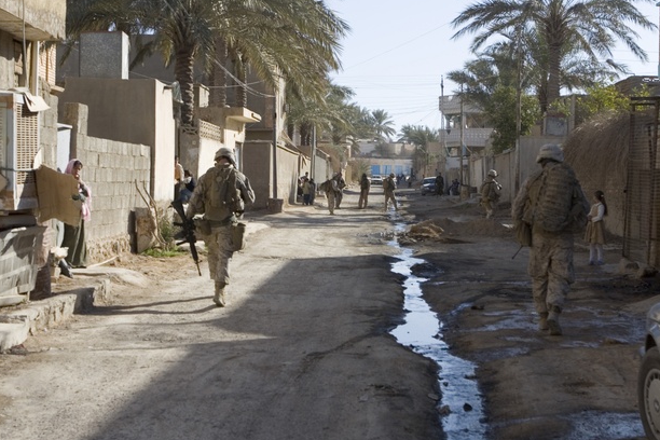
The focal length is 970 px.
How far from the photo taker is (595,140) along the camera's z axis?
2135 cm

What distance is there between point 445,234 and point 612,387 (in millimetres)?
16708

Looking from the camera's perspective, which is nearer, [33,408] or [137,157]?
[33,408]

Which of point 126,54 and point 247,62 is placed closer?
point 126,54

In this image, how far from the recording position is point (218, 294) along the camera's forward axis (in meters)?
11.0

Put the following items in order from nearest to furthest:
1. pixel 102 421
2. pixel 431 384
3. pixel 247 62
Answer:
pixel 102 421 → pixel 431 384 → pixel 247 62

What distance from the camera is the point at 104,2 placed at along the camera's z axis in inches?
791

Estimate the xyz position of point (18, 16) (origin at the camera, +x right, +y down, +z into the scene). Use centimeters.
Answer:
(-332, -217, 1027)

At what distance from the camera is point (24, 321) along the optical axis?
8659mm

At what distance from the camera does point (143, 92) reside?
18.5 meters

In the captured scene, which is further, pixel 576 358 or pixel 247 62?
pixel 247 62

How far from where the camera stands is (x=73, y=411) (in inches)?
243

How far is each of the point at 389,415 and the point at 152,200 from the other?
12.5 m

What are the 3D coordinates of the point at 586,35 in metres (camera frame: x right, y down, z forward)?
(7.99, -5.77, 30.41)

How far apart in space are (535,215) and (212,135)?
20.1 meters

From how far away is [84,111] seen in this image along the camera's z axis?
1416cm

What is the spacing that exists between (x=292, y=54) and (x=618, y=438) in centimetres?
1843

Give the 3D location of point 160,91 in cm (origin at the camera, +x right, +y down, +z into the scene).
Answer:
(-330, -250, 1878)

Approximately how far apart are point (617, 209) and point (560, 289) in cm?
1323

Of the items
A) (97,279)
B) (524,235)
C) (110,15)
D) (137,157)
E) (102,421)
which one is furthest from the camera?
(110,15)

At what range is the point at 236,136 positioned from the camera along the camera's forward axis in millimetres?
33795

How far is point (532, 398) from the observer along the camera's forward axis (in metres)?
6.71

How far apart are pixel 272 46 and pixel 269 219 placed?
8.52 meters
